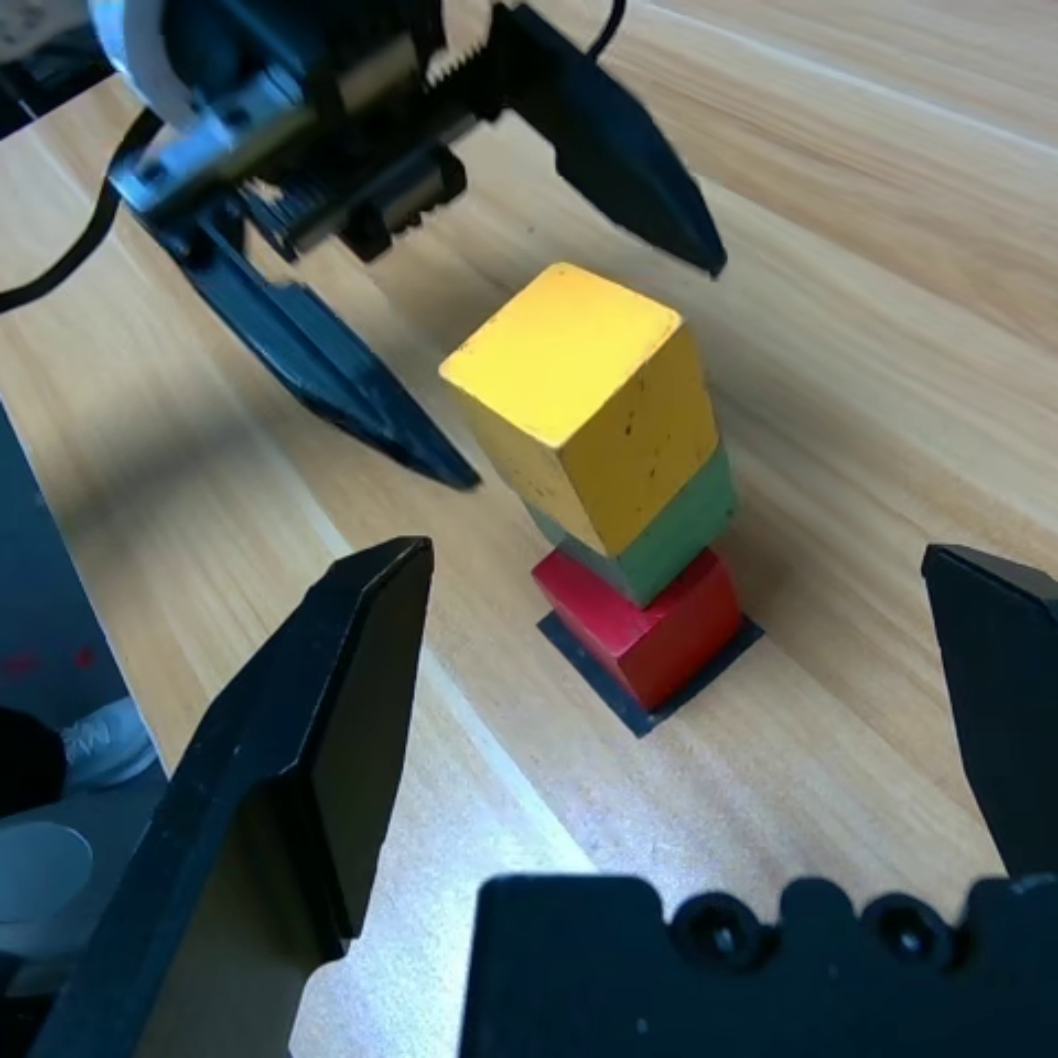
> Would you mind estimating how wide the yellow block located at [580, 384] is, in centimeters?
5.7
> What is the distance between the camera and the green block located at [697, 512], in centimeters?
22.0
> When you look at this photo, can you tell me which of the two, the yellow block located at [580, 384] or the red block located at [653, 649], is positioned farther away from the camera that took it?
red block
